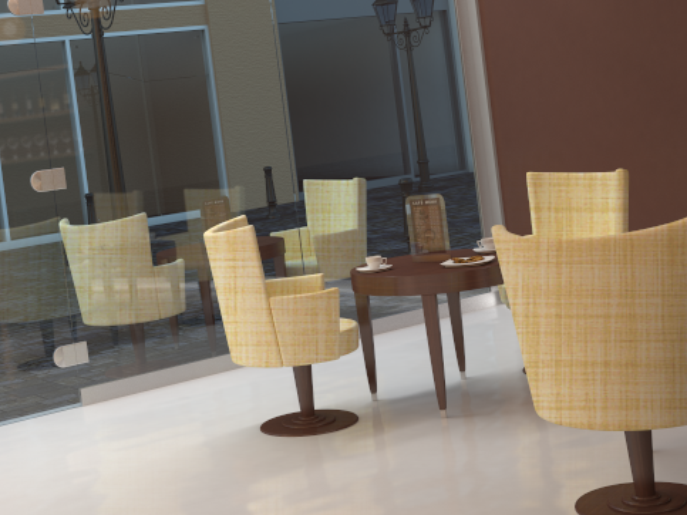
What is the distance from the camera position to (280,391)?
6980mm

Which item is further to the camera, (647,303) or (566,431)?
(566,431)

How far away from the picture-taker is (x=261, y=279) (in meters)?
5.77

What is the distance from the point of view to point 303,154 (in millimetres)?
8031

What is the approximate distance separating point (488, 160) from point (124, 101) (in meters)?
2.85

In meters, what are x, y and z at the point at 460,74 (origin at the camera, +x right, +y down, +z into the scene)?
(0.80, -1.27, 8.82)

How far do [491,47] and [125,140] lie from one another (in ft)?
9.32

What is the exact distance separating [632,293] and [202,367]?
3933 millimetres

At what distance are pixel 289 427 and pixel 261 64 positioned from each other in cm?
265

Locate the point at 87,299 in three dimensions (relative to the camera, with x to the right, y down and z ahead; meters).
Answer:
(-1.46, 0.24, 7.14)

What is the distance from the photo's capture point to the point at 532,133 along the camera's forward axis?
861cm

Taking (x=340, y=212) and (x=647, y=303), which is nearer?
(x=647, y=303)

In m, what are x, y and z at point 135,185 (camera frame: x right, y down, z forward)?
(-1.21, -0.42, 7.31)

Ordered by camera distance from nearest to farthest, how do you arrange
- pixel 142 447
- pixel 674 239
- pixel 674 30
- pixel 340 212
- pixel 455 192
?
pixel 674 239, pixel 142 447, pixel 674 30, pixel 340 212, pixel 455 192

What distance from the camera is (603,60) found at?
8.02 m

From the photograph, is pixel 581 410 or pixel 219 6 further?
pixel 219 6

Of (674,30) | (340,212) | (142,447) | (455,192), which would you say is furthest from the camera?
(455,192)

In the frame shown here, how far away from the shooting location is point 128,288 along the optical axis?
23.9 feet

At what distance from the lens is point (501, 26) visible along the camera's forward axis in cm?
866

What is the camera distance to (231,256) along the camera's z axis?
5.81m

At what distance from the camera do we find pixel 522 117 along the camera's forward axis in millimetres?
8655

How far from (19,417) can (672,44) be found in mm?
4332

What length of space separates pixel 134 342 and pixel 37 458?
138 cm
